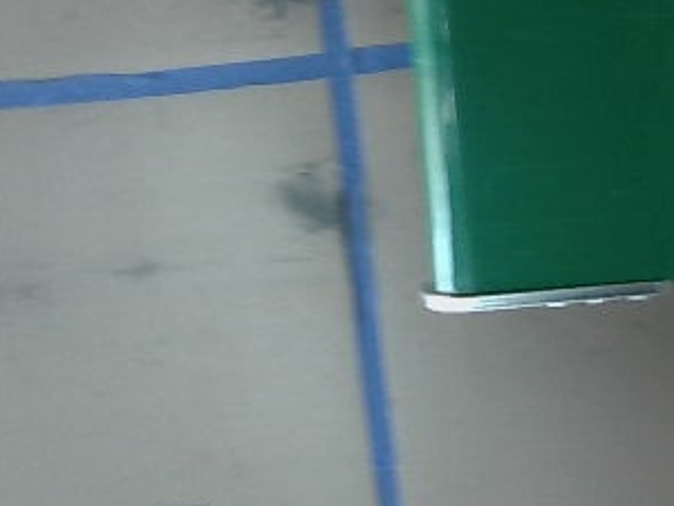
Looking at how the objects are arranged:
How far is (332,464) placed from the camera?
455mm

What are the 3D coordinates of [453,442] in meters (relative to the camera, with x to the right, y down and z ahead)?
(0.050, 0.080, 0.449)

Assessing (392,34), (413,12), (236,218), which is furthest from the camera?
(236,218)

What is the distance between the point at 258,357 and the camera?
17.36 inches

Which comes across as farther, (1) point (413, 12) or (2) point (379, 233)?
(2) point (379, 233)

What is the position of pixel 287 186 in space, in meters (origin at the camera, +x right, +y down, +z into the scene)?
(-0.020, -0.027, 0.418)

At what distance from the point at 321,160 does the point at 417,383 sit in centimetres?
10.4

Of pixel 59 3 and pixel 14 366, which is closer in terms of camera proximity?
pixel 59 3

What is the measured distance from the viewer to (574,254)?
1.145 feet

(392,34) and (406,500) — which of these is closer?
(392,34)

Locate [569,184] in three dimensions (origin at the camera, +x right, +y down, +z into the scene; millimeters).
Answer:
(78, -23, 342)

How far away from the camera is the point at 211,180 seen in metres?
0.42

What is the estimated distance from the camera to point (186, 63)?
0.41 meters

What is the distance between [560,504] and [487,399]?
6.0cm

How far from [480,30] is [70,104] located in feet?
0.56

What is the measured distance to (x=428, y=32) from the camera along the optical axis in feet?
1.08

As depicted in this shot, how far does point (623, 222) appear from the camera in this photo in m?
0.34

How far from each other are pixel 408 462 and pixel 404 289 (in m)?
0.08

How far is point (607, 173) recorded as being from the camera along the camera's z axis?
1.119 ft

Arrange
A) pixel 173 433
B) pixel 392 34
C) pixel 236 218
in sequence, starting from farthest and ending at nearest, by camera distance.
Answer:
pixel 173 433 > pixel 236 218 > pixel 392 34

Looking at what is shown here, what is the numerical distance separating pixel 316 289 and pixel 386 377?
4.8cm

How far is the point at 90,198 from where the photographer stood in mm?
424

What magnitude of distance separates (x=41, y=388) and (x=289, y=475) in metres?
0.11
